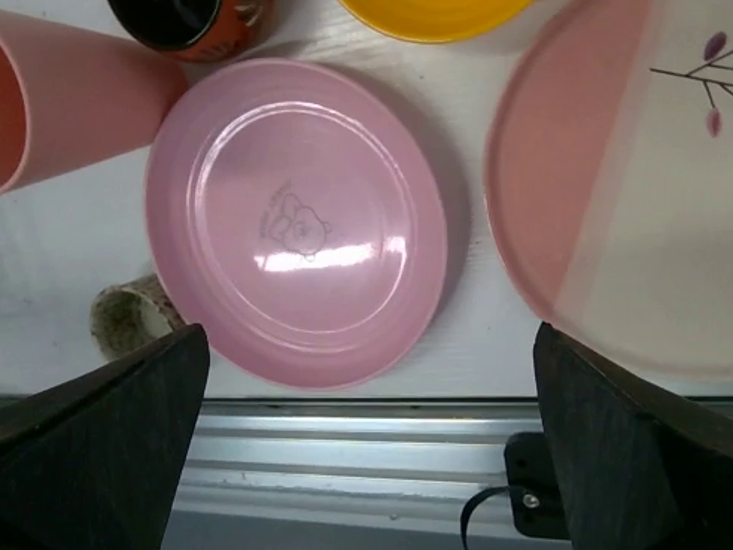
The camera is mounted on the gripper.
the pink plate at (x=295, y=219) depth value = 366 millimeters
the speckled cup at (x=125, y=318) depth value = 427 millimeters
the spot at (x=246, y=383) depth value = 426 millimeters
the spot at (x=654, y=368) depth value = 310 millimeters
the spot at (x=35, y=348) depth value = 498 millimeters
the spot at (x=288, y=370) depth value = 383 millimeters
